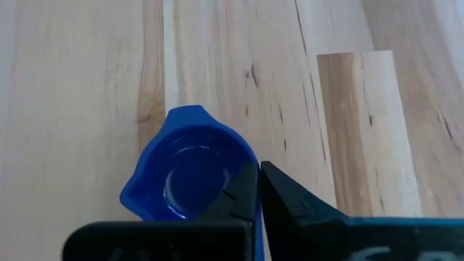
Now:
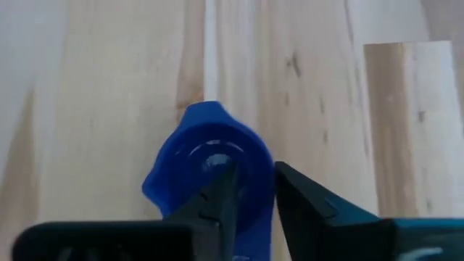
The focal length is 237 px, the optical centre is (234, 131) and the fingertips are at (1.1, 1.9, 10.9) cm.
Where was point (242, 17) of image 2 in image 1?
[201, 29]
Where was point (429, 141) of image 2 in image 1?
[379, 143]
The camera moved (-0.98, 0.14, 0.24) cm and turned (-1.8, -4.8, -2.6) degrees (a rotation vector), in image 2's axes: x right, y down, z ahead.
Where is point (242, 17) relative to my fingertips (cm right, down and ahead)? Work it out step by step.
In image 1: (201, 29)
Lens distortion: small
With the camera's turn undone = (201, 29) rotated by (1.8, 4.8, 2.6) degrees = (226, 20)
Parallax in x = 226 - 242 = -16 px
Pixels from centre = 226 - 234 = -8 px
Depth = (focal length · move right - pixels from centre · move ahead) / parallax = (237 · (-0.98) - (-8) · 0.24) / (-16) = (-232.26 - (-1.92)) / (-16) = -230.34 / (-16) = 14.4 cm
Right of the camera = (x - centre x) · depth / focal length = (242 - 234) · 14.4 / 237 = 0.5 cm
Down from the camera = (y - centre y) · depth / focal length = (17 - 131) · 14.4 / 237 = -6.9 cm
Offset = (right, down, depth) - fingertips = (0.5, -6.9, 14.4) - (1.1, 1.9, 10.9) = (-0.6, -8.8, 3.5) cm
Is that point where the fingertips would close? no
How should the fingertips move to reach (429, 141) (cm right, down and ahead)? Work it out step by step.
In image 1: (379, 143)
Lens distortion: small
With the camera's turn undone = (379, 143) rotated by (1.8, 4.8, 2.6) degrees = (407, 143)
Parallax in x = 407 - 429 = -22 px
Pixels from centre = 407 - 234 = 173 px
Depth = (focal length · move right - pixels from centre · move ahead) / parallax = (237 · (-0.98) - 173 · 0.24) / (-22) = (-232.26 - 41.52) / (-22) = -273.78 / (-22) = 12.4 cm
Right of the camera = (x - centre x) · depth / focal length = (429 - 234) · 12.4 / 237 = 10.2 cm
Down from the camera = (y - centre y) · depth / focal length = (141 - 131) · 12.4 / 237 = 0.5 cm
Offset = (right, down, depth) - fingertips = (10.2, 0.5, 12.4) - (1.1, 1.9, 10.9) = (9.1, -1.4, 1.5) cm
Is that point where the fingertips would close? no
